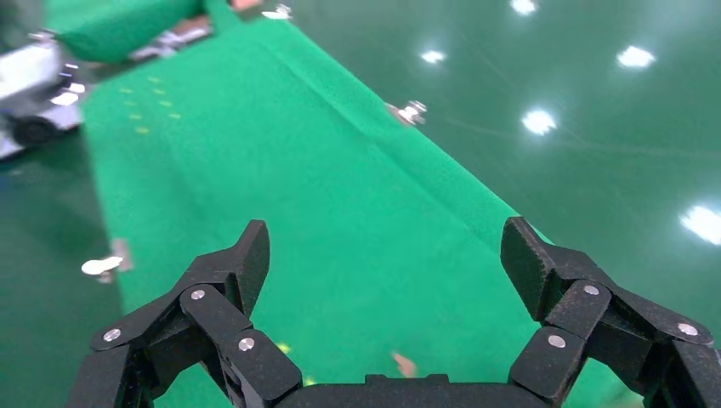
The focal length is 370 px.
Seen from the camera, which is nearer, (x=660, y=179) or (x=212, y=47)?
(x=660, y=179)

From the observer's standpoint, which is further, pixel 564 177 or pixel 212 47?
pixel 212 47

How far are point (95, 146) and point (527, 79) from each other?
85.0cm

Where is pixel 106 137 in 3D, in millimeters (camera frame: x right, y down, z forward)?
(-523, -145, 750)

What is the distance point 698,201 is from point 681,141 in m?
0.108

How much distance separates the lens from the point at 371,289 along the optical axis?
20.21 inches

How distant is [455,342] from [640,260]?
0.264 meters

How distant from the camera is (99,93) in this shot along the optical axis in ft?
2.760

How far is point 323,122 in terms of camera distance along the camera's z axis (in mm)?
708

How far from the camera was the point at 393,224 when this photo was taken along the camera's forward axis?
56.4cm

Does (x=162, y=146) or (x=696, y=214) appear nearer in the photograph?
(x=696, y=214)

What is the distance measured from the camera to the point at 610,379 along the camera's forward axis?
1.350 feet

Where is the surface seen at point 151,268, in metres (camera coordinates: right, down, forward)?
(-0.332, 0.095, 0.580)

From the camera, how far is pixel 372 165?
63.3 cm

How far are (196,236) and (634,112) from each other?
0.740m

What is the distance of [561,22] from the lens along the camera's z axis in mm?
757

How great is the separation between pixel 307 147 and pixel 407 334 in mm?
375

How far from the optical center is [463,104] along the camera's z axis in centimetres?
67.8

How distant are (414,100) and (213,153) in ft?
1.291

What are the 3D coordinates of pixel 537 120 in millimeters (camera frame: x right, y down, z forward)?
(297, -149, 627)

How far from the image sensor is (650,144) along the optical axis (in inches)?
22.13
